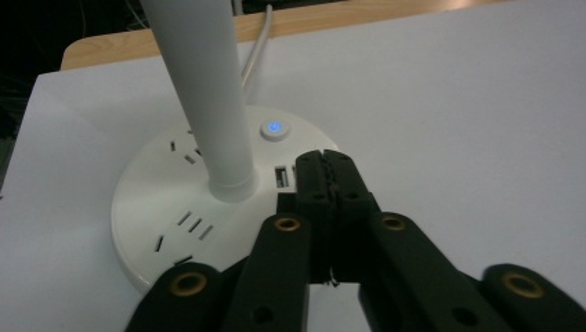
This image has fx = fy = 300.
In the actual world, the spot at x=107, y=82 is how far from the lit blue button at pixel x=272, y=129?
A. 285 millimeters
B. 167 millimeters
B. 167 millimeters
the depth at the lit blue button at pixel x=272, y=129?
A. 165 millimeters
B. 83 millimeters
C. 327 millimeters
A. 165 millimeters
Note to self: check how much farther the spot at x=107, y=82 is from the camera than the spot at x=191, y=180.
A. 44 millimeters
B. 95 millimeters
B. 95 millimeters
Pick the nearer of the spot at x=400, y=56 and the spot at x=459, y=249.
A. the spot at x=400, y=56
B. the spot at x=459, y=249
B. the spot at x=459, y=249
The spot at x=444, y=223 — depth?
A. 166 millimeters
B. 260 millimeters
C. 408 millimeters
A. 166 millimeters
Please verify whether the lens is less than 240 millimeters from the spot at x=471, y=230.
A. No
B. Yes
B. Yes
is the spot at x=532, y=238 closer than 300 millimeters to the camera
A. No
B. Yes
B. Yes
